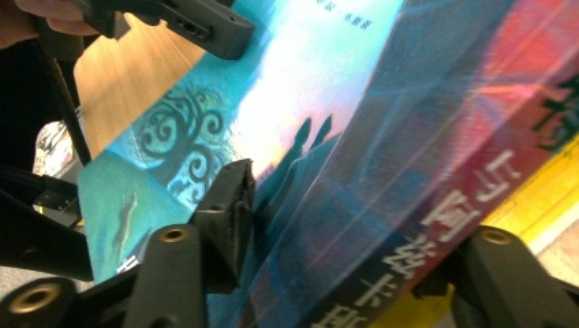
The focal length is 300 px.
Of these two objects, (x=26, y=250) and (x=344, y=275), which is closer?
(x=344, y=275)

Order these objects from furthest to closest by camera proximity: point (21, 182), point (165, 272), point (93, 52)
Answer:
point (21, 182) → point (93, 52) → point (165, 272)

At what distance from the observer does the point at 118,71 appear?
10.89 inches

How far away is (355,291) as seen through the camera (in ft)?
0.221

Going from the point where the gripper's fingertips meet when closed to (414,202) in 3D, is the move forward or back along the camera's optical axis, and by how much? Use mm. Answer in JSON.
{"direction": "back", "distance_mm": 52}

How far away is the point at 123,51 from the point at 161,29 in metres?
0.048

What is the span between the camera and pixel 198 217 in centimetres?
7.7

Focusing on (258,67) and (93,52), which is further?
(93,52)

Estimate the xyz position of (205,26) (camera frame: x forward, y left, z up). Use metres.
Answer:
(0.148, 0.041, 0.069)

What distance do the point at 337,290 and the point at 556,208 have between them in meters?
0.095

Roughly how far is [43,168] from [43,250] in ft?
5.780

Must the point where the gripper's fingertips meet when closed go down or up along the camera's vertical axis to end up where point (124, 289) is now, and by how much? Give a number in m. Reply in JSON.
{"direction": "down", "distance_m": 0.020}

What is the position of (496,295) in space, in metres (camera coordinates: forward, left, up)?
(0.055, -0.039, -0.025)

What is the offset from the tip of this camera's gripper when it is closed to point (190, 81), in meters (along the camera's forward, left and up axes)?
(0.067, 0.068, 0.059)

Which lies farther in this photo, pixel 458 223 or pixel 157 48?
pixel 157 48

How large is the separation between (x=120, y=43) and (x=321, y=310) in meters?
0.327

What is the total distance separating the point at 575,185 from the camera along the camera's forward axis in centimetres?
10.6

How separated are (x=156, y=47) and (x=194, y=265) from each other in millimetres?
259

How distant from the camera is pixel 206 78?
175 millimetres

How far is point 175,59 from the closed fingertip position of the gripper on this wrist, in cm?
19.2

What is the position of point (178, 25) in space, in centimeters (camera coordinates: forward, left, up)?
(14.9, 5.6, 7.1)

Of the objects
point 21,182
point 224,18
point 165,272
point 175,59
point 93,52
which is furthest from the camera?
point 21,182

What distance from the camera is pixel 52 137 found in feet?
5.700

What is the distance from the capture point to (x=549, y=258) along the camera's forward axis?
0.103 metres

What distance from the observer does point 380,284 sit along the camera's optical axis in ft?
0.221

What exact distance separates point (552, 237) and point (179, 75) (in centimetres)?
24.0

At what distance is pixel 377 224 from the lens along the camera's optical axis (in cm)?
6.5
